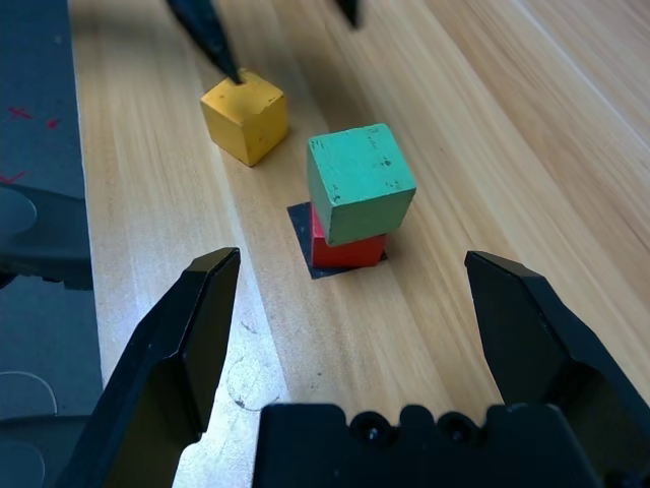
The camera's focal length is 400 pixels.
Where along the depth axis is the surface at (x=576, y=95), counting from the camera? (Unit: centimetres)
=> It's roughly 33.3 centimetres from the lens.
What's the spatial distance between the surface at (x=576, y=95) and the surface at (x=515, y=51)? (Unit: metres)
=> They're about 0.066 metres apart.
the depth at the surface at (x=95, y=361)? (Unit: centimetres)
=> It's roughly 94.9 centimetres from the lens.
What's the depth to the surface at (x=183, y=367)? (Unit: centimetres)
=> About 7.9 centimetres.
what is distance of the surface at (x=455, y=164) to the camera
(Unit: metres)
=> Roughly 0.296 metres.
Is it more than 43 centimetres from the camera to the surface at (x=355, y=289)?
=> Nope.
